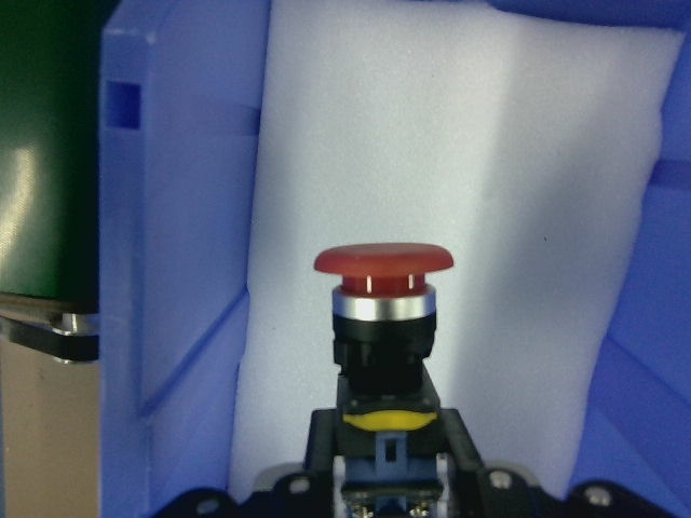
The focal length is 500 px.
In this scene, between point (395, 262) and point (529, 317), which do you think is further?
point (529, 317)

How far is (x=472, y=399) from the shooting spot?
0.829ft

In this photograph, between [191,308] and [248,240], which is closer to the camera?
[191,308]

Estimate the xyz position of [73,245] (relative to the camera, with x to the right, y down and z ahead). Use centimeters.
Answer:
(-10.8, -0.5, 19.8)

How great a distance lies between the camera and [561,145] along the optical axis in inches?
8.67

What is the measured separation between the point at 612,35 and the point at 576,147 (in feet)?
0.155

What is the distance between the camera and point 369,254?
0.140 metres

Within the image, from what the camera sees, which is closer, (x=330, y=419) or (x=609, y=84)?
(x=330, y=419)

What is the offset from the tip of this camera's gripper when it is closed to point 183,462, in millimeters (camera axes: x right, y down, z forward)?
(-68, 12, 12)

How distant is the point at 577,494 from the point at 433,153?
154 mm

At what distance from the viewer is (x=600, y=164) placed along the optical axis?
0.221m

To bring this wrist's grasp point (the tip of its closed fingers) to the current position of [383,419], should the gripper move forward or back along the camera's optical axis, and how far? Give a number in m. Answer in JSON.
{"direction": "back", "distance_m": 0.029}

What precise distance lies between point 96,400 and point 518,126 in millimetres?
269

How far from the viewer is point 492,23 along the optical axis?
210 mm

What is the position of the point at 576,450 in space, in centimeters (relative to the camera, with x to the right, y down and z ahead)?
(11.6, 9.7, 25.4)

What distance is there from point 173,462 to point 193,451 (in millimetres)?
26

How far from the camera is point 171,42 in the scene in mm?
122

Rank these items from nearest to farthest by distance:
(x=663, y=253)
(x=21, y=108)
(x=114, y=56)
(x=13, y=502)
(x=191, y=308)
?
(x=114, y=56) → (x=191, y=308) → (x=21, y=108) → (x=663, y=253) → (x=13, y=502)

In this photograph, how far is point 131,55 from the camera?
0.371 ft

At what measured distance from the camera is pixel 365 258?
0.138 meters

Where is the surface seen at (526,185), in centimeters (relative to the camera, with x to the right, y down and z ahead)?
(8.0, -3.3, 22.6)

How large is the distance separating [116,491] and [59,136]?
12.9 cm

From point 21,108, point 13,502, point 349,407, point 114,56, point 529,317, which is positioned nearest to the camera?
point 114,56

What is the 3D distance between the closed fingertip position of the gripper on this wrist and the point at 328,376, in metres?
0.095

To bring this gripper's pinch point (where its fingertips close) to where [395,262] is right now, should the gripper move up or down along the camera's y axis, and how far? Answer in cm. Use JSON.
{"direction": "up", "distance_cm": 5.7}

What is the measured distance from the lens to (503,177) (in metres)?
0.225

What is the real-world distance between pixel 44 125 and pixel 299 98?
100 millimetres
